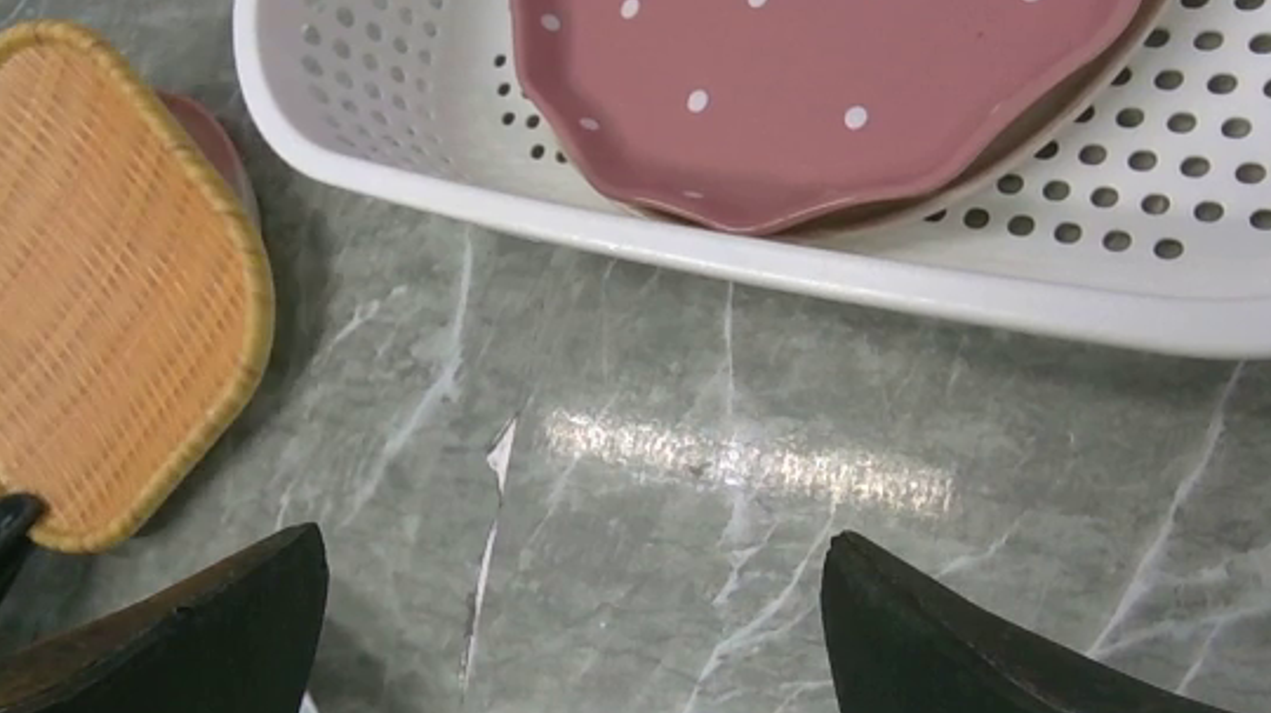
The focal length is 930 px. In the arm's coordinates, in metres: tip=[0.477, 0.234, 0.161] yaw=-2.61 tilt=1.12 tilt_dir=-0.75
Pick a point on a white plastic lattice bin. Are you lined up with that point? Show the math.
White plastic lattice bin: pixel (1170, 229)
Going straight down, the gripper lands at: (836, 568)
Offset right in the image ≈ 0.092 m
Offset up in the image ≈ 0.083 m
Image right, in the arm's axes = (cos(yaw), sin(yaw)) = (cos(-2.61), sin(-2.61)) = (-0.862, -0.507)
Image up, in the arm's axes = (-sin(yaw), cos(yaw)) = (0.507, -0.862)
Move = offset right * image right + offset up * image up = 0.092 * (-0.862, -0.507) + 0.083 * (0.507, -0.862) = (-0.037, -0.118) m
Goal = tip + move = (0.477, 0.234) + (-0.037, -0.118) = (0.440, 0.116) m
Length of the move = sqrt((-0.037)^2 + (-0.118)^2) = 0.124 m
Lined up (within 0.02 m)? 0.124 >= 0.02, so no
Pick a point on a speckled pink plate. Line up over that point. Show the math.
Speckled pink plate: pixel (756, 55)
Going straight down, the gripper lands at: (836, 568)
Offset right in the image ≈ -0.007 m
Offset up in the image ≈ 0.148 m
Image right, in the arm's axes = (cos(yaw), sin(yaw)) = (cos(-2.61), sin(-2.61)) = (-0.862, -0.507)
Image up, in the arm's axes = (-sin(yaw), cos(yaw)) = (0.507, -0.862)
Move = offset right * image right + offset up * image up = -0.007 * (-0.862, -0.507) + 0.148 * (0.507, -0.862) = (0.081, -0.124) m
Goal = tip + move = (0.477, 0.234) + (0.081, -0.124) = (0.558, 0.110) m
Length of the move = sqrt(0.081^2 + (-0.124)^2) = 0.148 m
Lined up before the move (within 0.02 m)? 0.148 >= 0.02, so no
